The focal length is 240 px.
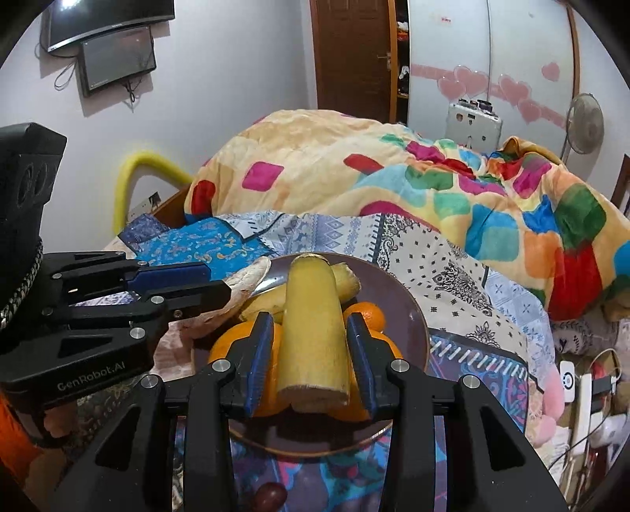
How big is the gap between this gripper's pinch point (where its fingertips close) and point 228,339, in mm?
55

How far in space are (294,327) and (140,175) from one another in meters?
1.31

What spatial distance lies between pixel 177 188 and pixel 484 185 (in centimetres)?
148.5

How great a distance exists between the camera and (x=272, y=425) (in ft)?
0.45

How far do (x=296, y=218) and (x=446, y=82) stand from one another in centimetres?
175.1

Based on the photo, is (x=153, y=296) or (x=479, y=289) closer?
(x=153, y=296)

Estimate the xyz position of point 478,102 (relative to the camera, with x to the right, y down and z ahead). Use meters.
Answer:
(1.100, -1.022, 1.029)

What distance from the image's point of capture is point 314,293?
146 millimetres

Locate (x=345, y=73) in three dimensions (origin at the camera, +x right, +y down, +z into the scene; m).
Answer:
(0.376, -1.897, 1.912)

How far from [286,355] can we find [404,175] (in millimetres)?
474

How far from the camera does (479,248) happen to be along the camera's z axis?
359mm

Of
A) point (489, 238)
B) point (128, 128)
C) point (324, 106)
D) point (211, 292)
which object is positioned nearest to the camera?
point (211, 292)

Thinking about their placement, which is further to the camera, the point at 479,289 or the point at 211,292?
the point at 479,289

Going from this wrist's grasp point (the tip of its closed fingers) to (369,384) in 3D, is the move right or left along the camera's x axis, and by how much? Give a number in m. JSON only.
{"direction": "right", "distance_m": 0.019}

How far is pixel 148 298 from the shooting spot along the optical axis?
101 mm

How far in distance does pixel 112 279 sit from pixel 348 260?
214 millimetres

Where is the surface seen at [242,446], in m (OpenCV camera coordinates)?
(-0.048, 0.136, 0.135)

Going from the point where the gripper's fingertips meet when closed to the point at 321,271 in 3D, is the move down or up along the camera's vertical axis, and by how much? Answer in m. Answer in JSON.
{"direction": "up", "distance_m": 0.030}

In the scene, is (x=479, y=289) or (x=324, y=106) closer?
(x=479, y=289)

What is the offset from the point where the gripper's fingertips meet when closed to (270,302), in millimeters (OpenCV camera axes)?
(-31, -4, 63)

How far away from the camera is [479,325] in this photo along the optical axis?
0.593ft

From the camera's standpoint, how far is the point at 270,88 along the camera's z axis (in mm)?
1697

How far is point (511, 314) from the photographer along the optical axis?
0.29m

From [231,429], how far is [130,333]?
0.10m

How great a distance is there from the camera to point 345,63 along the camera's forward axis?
1828 mm

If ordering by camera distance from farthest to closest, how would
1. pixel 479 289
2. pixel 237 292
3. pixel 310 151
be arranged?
1. pixel 310 151
2. pixel 479 289
3. pixel 237 292

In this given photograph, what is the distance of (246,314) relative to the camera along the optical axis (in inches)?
7.29
